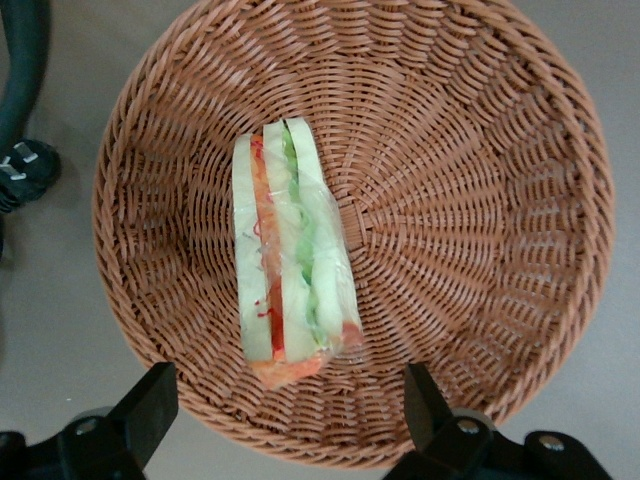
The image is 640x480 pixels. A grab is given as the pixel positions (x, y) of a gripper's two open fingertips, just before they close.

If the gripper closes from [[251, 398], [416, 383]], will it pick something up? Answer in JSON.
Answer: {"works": false, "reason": "misses"}

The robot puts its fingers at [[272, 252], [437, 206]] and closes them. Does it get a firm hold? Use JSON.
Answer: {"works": false, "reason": "finger_hits_object"}

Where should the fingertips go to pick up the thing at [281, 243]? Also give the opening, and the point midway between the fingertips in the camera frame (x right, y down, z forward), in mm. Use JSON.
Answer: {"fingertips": [[219, 276], [387, 262]], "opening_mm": 86, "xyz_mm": [-11, 12, 192]}

